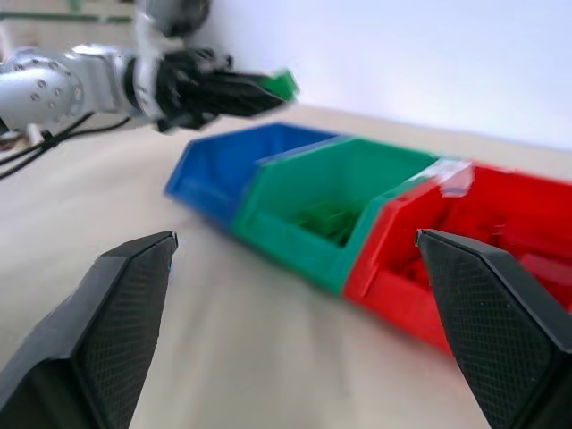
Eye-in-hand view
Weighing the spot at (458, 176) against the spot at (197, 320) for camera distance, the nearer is the spot at (197, 320).
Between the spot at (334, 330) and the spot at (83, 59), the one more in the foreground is the spot at (334, 330).
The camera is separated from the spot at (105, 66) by 12 inches.
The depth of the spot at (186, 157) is 15 inches.
